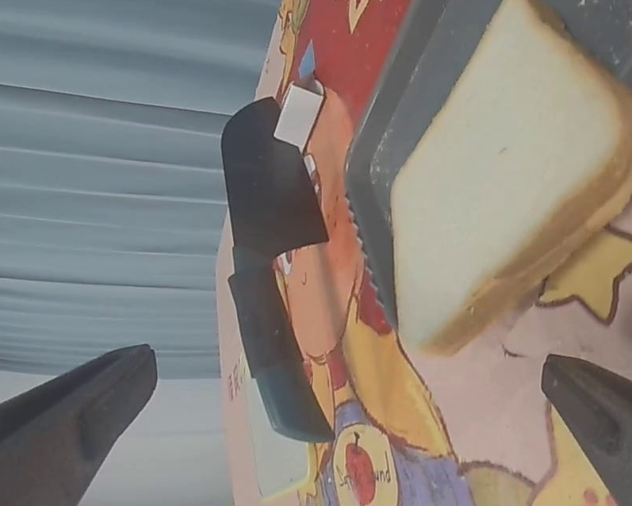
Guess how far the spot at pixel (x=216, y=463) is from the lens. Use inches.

Looks like 140.8 inches.

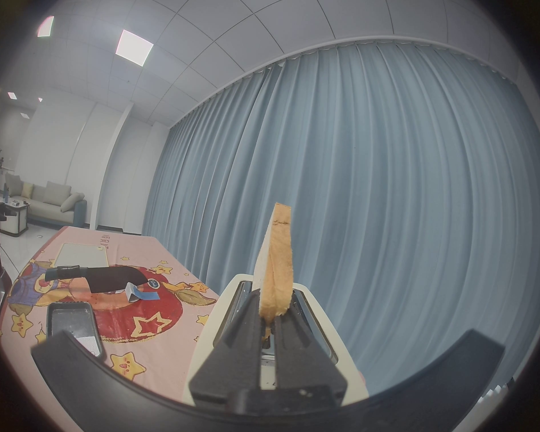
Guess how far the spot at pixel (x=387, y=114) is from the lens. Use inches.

Looks like 24.3 inches.

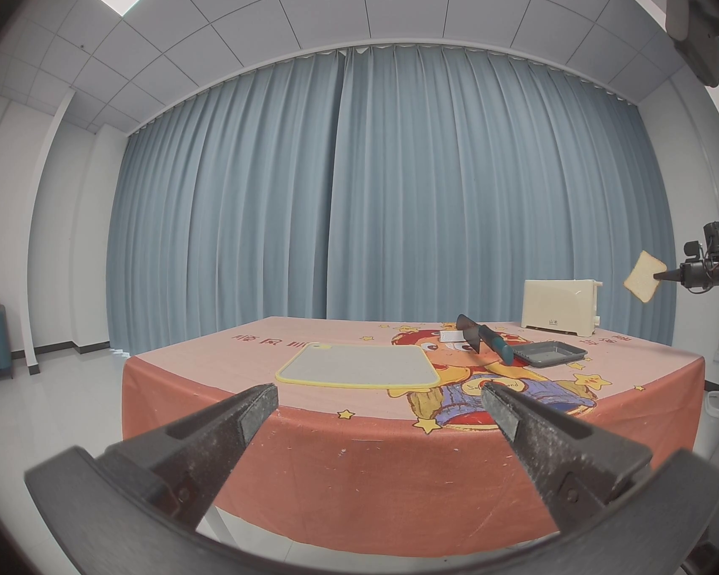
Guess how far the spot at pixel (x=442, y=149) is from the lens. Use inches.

Looks like 46.8 inches.

